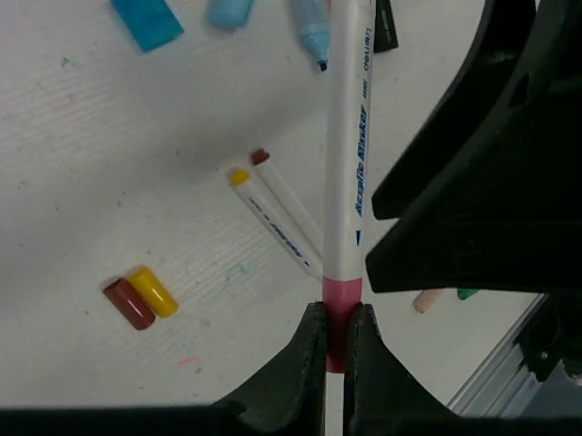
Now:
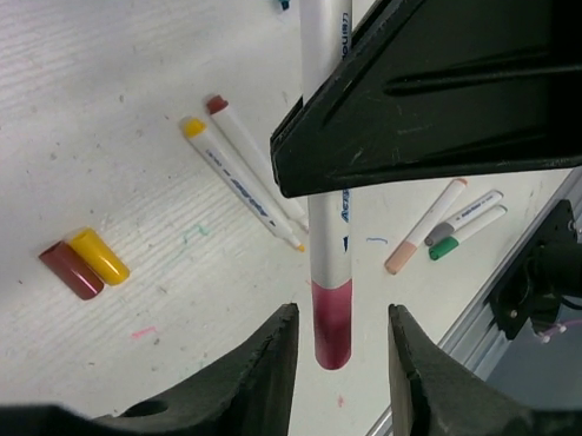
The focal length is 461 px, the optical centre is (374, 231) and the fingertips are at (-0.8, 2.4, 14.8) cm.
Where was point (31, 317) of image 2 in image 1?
[93, 344]
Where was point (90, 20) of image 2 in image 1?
[156, 88]
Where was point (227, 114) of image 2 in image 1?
[269, 165]
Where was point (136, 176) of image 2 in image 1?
[187, 220]
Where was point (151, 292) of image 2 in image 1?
[195, 325]
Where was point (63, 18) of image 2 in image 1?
[134, 87]
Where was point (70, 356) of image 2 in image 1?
[123, 380]
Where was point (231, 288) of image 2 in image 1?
[267, 323]
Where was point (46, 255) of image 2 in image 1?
[109, 289]
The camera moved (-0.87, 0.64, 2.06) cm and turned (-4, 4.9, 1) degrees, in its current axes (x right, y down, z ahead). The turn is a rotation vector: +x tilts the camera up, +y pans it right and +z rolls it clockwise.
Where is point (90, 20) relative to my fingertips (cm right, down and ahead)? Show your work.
Match in image 1: (156, 88)
Lens distortion: small
With the camera's turn undone = (156, 88) rotated by (4, -4.9, -1) degrees = (96, 49)
Parallax in y = 49 - 20 = 29 px
Pixels from centre = 49 - 231 = -182 px
Depth = (focal length * move down - pixels from centre * move ahead) / parallax = (461 * 0.64 - (-182) * 2.06) / 29 = (295.04 - (-374.92)) / 29 = 669.96 / 29 = 23.1 cm
Right of the camera ~ -14.5 cm
Down from the camera ~ -10.7 cm
Offset = (right, down, depth) - fingertips = (-14.5, -10.7, 23.1) - (-0.8, 2.4, 14.8) = (-13.7, -13.1, 8.3) cm
Between the fingers? no
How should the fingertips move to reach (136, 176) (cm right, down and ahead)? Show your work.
Match in image 1: (187, 220)
Lens distortion: small, but the point shifts too little to triangulate reliably
Depth ~ 24.5 cm
Right of the camera ~ -12.8 cm
Down from the camera ~ -2.9 cm
Offset = (right, down, depth) - fingertips = (-12.8, -2.9, 24.5) - (-0.8, 2.4, 14.8) = (-12.0, -5.3, 9.7) cm
Between the fingers? no
